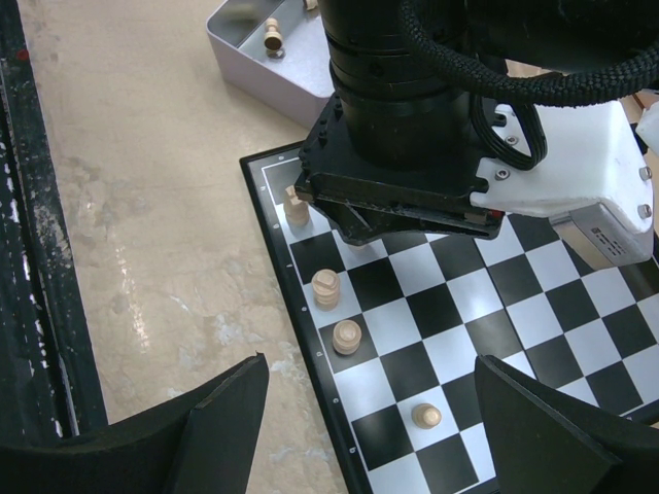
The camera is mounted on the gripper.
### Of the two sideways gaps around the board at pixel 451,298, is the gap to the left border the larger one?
yes

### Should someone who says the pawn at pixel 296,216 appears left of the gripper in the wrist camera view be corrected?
no

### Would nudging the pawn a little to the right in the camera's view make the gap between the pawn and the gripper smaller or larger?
smaller

